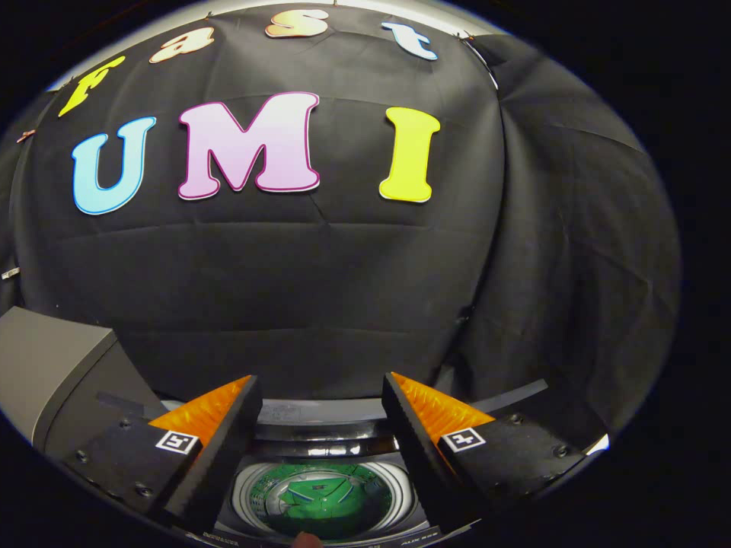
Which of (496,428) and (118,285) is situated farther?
(118,285)

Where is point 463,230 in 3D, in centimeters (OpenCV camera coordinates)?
(29.1, -14.7, 68.6)

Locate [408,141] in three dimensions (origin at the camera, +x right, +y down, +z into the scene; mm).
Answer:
(126, -388, 550)

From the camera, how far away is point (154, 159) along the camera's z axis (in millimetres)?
386

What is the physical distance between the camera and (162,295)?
1.713 feet

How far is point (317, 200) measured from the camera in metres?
0.557

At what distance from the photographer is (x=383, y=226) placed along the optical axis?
0.624 metres

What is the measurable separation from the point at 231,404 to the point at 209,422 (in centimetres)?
2.2

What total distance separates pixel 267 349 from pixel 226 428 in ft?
2.185

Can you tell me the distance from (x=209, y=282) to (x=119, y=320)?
0.415 meters

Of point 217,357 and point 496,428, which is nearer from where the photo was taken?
point 496,428

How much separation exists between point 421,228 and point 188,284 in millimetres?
647

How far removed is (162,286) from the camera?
515mm

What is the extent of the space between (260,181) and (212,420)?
562mm

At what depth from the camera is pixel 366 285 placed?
673 mm

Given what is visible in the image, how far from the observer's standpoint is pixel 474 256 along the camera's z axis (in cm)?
73.1

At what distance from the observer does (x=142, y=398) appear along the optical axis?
166 millimetres

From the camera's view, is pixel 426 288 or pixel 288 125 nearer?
pixel 288 125

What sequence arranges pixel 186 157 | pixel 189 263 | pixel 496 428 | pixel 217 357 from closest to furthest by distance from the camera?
pixel 496 428 → pixel 186 157 → pixel 189 263 → pixel 217 357

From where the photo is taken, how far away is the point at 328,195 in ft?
1.834

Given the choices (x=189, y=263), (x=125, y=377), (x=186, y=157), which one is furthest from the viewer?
(x=189, y=263)

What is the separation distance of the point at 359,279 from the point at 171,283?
518mm

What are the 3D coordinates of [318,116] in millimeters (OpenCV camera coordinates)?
(-89, -431, 473)
